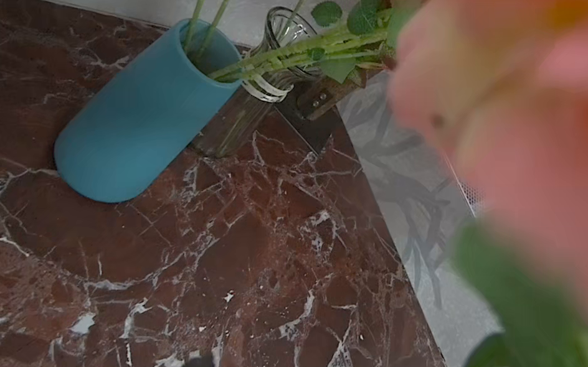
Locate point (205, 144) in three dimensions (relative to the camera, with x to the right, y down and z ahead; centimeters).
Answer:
(-11.5, -5.4, 62.8)

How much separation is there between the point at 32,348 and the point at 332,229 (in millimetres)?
439

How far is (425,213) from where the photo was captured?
894 millimetres

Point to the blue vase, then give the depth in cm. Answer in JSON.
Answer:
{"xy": [140, 117], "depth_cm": 42.8}

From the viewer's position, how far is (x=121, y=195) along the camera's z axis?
0.521 m

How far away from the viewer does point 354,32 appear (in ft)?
0.840

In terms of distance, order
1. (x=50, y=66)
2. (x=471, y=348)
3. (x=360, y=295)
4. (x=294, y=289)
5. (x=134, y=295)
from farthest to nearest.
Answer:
(x=471, y=348), (x=360, y=295), (x=294, y=289), (x=50, y=66), (x=134, y=295)

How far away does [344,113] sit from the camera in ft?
3.346

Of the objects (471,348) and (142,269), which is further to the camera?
(471,348)

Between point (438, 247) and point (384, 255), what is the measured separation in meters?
0.139

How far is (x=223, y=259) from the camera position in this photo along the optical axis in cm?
59.8

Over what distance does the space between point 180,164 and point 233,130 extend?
0.263ft

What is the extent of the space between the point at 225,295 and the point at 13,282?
21.2cm

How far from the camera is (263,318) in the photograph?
598 millimetres

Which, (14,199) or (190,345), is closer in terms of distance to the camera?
(14,199)

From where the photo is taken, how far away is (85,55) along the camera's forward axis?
0.590m

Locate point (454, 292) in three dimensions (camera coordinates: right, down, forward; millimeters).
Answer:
(344, 219, 863)

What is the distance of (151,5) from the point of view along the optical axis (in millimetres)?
675
